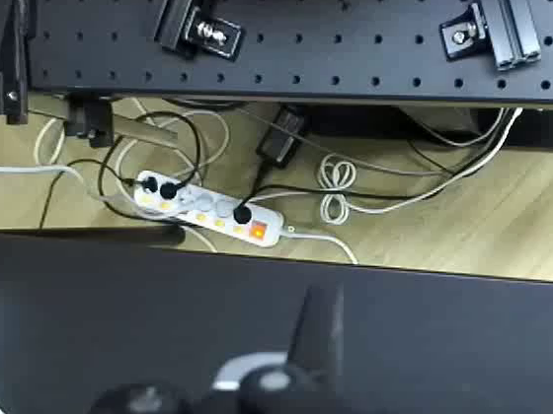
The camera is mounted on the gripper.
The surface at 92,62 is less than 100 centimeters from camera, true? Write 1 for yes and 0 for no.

1

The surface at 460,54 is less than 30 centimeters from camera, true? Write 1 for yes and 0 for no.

0

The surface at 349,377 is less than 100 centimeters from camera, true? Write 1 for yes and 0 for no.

1

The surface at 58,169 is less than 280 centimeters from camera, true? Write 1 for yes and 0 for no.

1

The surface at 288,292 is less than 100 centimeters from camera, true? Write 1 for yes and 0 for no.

1

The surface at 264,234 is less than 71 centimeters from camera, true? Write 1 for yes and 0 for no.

0

